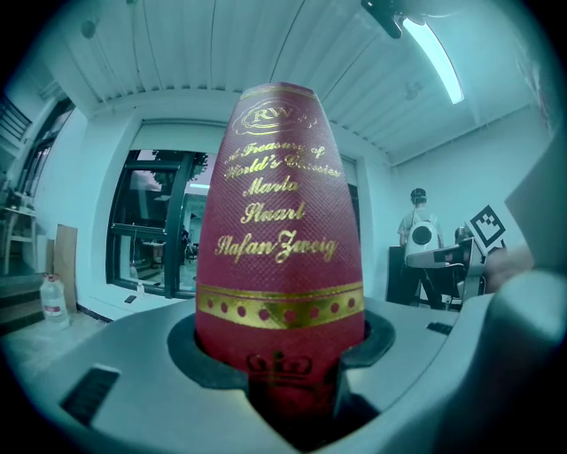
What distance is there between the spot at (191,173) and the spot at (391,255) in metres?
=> 3.4
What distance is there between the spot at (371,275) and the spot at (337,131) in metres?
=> 2.4
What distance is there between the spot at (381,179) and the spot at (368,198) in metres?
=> 0.7
